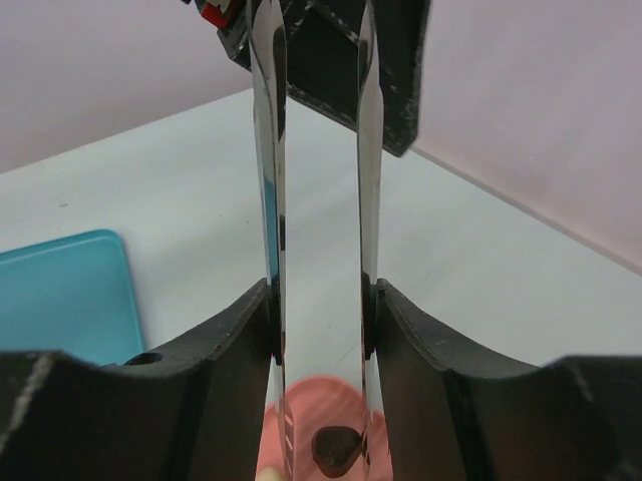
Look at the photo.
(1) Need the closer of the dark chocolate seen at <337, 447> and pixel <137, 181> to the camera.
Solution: The dark chocolate seen at <337, 447>.
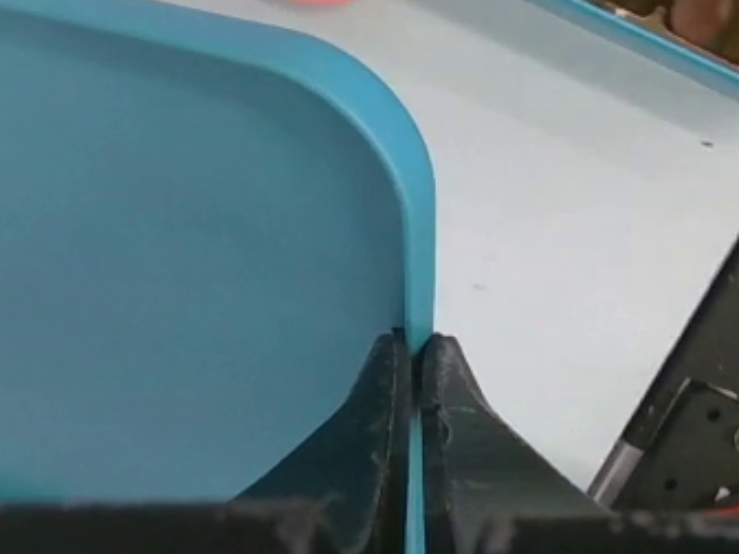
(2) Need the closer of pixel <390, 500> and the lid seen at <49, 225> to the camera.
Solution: Pixel <390, 500>.
